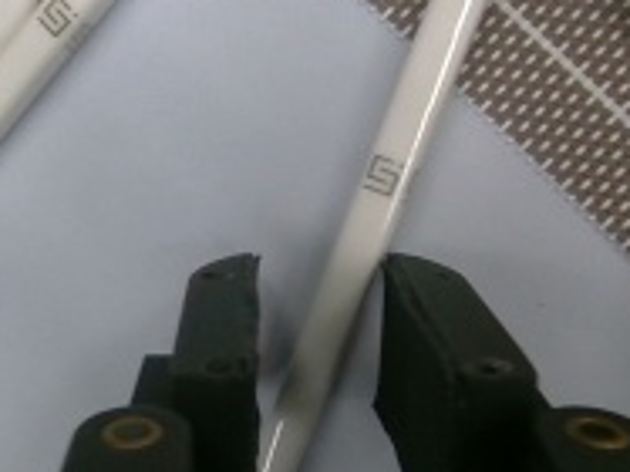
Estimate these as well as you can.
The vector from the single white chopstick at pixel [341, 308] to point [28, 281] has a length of 0.05 metres.
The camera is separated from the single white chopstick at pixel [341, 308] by 0.10 metres.
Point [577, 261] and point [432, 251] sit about 0.02 metres from each other.
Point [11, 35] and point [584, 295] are 0.09 metres apart.
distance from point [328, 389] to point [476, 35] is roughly 0.06 metres
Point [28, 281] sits 0.12 metres from the camera.
